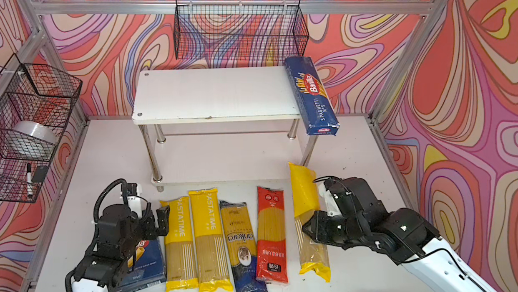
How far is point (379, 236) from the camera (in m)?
0.50
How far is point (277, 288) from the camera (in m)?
0.82
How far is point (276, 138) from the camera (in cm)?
107.9
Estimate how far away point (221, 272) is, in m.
0.83
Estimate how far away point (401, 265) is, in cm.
50.3
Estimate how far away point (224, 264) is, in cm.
84.6
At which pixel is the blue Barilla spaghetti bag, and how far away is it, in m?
(321, 121), 0.692 m
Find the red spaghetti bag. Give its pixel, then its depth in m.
(272, 253), 0.854 m
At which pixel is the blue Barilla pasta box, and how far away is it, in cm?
(147, 266), 79.2 cm
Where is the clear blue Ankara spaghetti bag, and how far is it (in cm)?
(249, 276), 81.8 cm
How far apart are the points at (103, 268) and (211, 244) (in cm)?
36.1
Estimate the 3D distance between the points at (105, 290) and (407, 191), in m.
1.02
